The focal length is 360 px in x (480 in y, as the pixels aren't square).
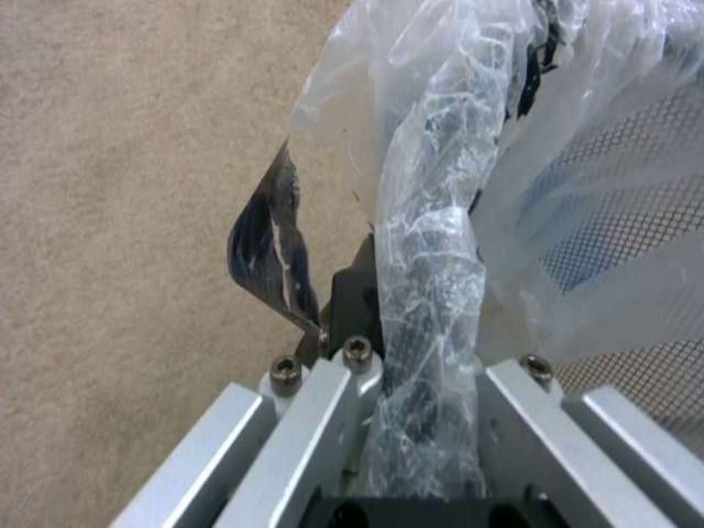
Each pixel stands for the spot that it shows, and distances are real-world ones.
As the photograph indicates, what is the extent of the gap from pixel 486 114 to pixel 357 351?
6.4cm

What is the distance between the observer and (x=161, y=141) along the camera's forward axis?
0.430 m

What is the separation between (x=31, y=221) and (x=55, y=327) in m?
0.094

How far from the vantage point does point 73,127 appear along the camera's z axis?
1.347 feet

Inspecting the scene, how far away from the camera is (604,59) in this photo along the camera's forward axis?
0.125m

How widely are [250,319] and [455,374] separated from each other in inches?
12.57

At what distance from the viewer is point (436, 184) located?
10.3 cm

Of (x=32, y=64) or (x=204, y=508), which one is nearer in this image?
(x=204, y=508)

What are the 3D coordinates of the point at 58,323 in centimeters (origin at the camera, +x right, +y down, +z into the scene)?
(-29.0, 4.1, 34.9)

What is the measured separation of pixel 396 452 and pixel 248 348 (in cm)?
30.1

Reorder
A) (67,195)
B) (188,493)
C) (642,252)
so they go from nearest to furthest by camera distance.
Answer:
(188,493) < (642,252) < (67,195)

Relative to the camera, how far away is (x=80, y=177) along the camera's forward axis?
396 mm

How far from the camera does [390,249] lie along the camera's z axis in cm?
10.5

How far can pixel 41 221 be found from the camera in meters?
0.373

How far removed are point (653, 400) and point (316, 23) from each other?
1.625 feet

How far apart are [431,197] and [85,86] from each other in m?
0.497

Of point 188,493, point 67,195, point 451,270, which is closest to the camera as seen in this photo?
point 188,493

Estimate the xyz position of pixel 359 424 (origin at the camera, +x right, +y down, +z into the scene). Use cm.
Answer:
(0.2, 3.3, 10.0)

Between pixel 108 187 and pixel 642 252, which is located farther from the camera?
pixel 108 187

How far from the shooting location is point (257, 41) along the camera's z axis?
0.489 metres

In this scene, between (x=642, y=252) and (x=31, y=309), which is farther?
(x=31, y=309)

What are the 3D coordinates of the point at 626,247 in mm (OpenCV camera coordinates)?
(146, -8, 193)

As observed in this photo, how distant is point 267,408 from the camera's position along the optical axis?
0.291 feet
